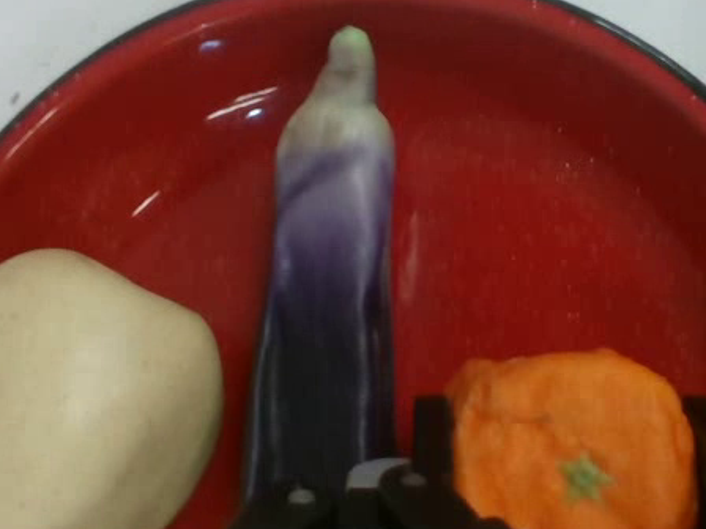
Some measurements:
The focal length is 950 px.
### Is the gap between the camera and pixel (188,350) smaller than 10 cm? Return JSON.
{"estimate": false}

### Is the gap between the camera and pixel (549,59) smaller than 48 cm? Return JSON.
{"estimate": true}

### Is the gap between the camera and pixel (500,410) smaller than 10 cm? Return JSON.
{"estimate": false}

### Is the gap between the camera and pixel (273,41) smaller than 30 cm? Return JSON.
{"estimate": true}

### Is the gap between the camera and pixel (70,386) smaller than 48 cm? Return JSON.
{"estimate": true}

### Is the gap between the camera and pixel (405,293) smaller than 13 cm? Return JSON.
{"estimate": false}

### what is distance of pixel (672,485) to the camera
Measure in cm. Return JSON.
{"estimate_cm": 15.5}

